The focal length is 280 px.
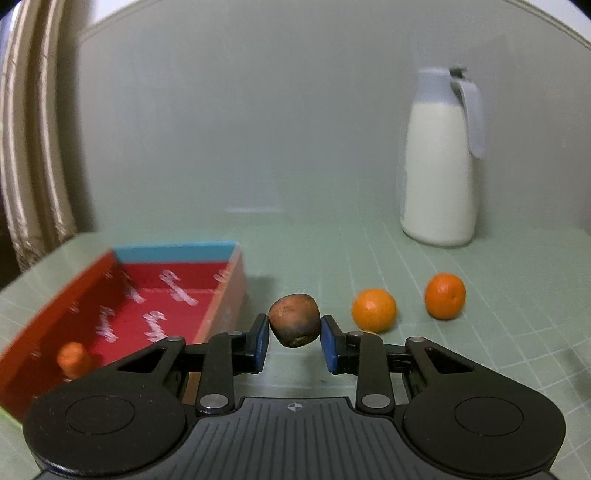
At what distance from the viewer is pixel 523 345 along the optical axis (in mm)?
180

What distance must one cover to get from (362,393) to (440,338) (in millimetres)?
186

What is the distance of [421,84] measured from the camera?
1.009ft

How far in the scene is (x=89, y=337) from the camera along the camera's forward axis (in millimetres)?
216

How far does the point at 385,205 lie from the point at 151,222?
1.620 ft

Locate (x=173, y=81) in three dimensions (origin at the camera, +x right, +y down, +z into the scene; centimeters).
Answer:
(-23.9, -34.4, 43.0)

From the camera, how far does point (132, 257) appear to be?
28.5 cm

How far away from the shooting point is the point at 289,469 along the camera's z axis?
4.0cm

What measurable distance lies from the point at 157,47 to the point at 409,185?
0.56 m

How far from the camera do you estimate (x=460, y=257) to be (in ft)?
1.11

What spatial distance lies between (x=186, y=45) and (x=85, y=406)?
1.942ft

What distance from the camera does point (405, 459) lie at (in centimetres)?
4.0

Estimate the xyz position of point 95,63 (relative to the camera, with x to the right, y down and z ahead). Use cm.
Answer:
(-48.2, -46.4, 41.0)

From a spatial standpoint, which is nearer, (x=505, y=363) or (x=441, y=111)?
(x=505, y=363)

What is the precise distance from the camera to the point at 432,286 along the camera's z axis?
227mm

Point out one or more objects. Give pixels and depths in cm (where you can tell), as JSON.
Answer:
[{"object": "grey lid", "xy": [436, 87], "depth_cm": 29.0}, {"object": "curtain", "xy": [33, 148]}, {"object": "red box", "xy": [122, 307], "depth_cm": 26.7}]

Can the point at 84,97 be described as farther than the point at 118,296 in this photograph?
Yes

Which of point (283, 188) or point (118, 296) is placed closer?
point (118, 296)
